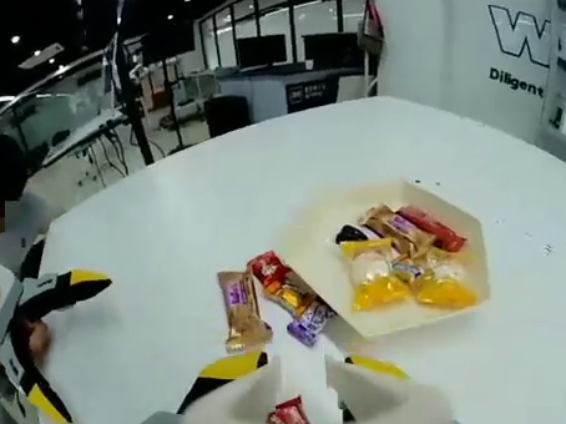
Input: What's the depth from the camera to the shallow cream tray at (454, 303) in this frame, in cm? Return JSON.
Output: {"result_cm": 17.3}
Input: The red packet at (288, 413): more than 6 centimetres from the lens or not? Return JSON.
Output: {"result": true}
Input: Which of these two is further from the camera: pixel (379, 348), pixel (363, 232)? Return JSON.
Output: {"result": "pixel (363, 232)"}
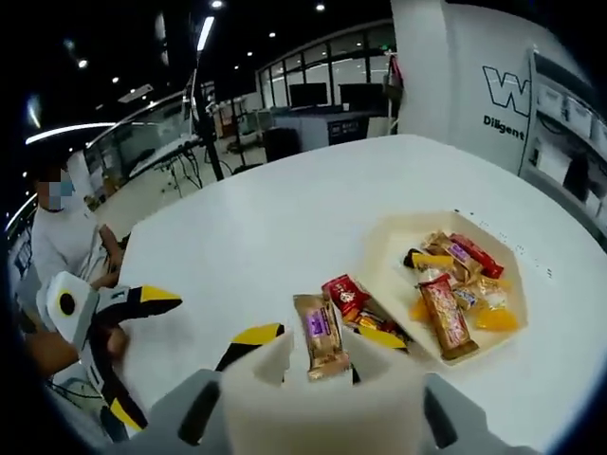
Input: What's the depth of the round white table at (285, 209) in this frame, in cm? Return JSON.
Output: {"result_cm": 34.3}
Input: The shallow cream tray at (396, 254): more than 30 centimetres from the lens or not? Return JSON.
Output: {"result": false}
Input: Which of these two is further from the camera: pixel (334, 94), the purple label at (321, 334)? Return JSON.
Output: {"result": "pixel (334, 94)"}
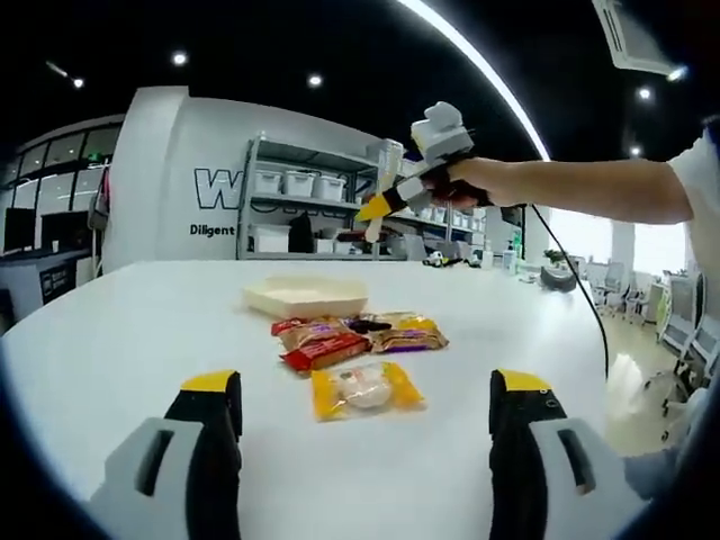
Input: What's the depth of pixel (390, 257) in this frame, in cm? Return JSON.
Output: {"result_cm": 288.8}
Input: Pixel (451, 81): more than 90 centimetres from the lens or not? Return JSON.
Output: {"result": true}
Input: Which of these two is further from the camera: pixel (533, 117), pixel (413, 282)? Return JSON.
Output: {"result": "pixel (533, 117)"}
